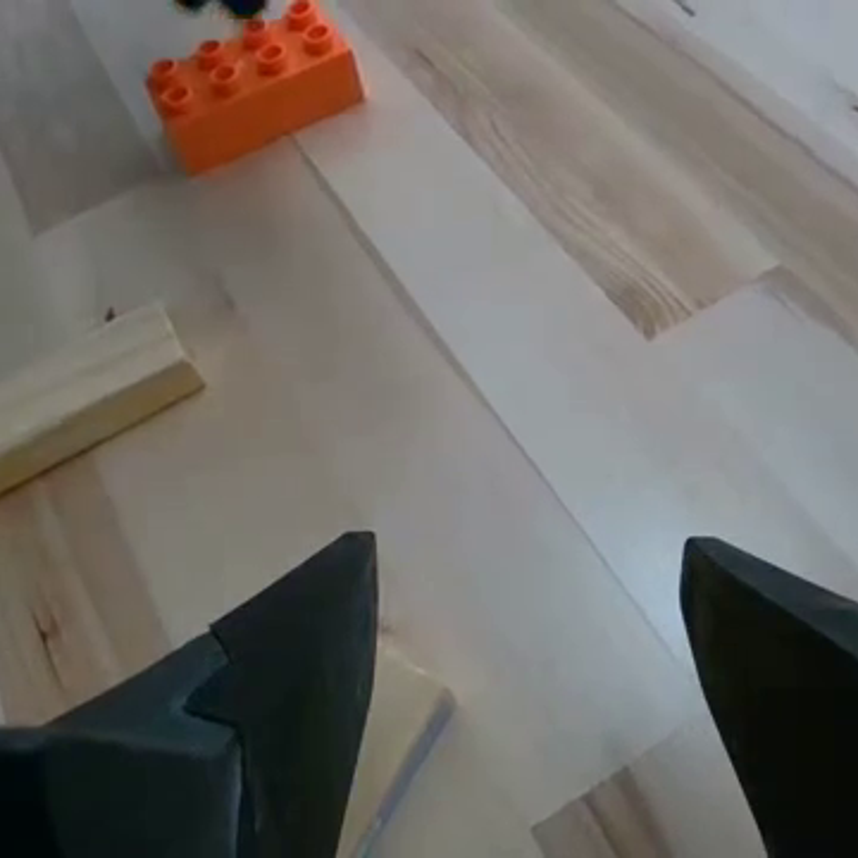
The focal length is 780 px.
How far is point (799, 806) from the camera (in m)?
0.075
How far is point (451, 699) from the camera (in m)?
0.162
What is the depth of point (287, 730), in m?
0.071
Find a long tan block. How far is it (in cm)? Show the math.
Position in the image: (122, 372)
Edges: (22, 372), (67, 456)
Size in the image = √((67 - 22)² + (456 - 372)²) = 95 px
Actual size ≈ 2.5 cm
Distance from the camera = focal length · actual size / size in the image = 780 · 2.5 / 95 = 20.5 cm
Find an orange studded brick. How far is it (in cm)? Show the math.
Position in the image: (258, 84)
Edges: (166, 123), (347, 44)
Size in the image = √((347 - 166)² + (123 - 44)²) = 197 px
Actual size ≈ 6.2 cm
Distance from the camera = focal length · actual size / size in the image = 780 · 6.2 / 197 = 24.5 cm
